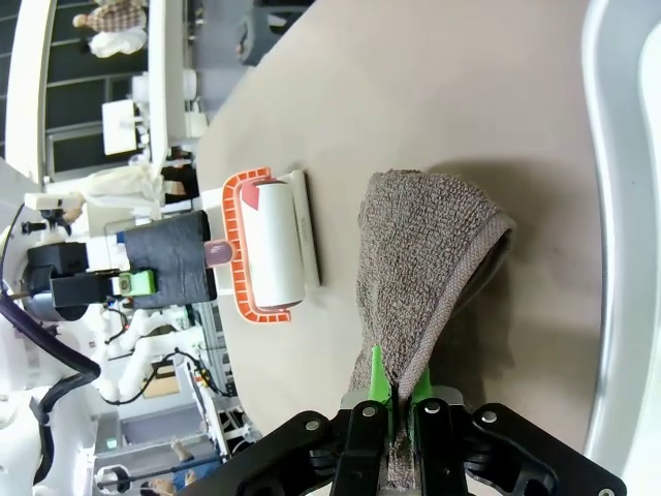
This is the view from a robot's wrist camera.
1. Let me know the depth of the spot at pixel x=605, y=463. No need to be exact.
Measured from the camera, the spot at pixel x=605, y=463 is 103 millimeters away.
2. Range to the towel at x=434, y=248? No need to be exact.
In camera coordinates, the towel at x=434, y=248 has a depth of 124 millimeters.
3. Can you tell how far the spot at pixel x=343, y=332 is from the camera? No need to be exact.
The camera is separated from the spot at pixel x=343, y=332 by 312 millimeters.
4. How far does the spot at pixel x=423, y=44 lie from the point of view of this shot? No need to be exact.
In camera coordinates, the spot at pixel x=423, y=44 has a depth of 176 millimeters.
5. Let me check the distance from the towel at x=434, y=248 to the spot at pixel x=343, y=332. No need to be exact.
The distance of the towel at x=434, y=248 from the spot at pixel x=343, y=332 is about 200 millimeters.
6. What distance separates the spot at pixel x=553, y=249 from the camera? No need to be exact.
The spot at pixel x=553, y=249 has a depth from the camera of 138 millimeters.
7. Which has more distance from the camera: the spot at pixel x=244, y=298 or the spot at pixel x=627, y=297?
For the spot at pixel x=627, y=297 versus the spot at pixel x=244, y=298, the deeper object is the spot at pixel x=244, y=298.
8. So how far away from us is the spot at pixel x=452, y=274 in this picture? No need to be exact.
From the lens, the spot at pixel x=452, y=274 is about 116 millimeters away.
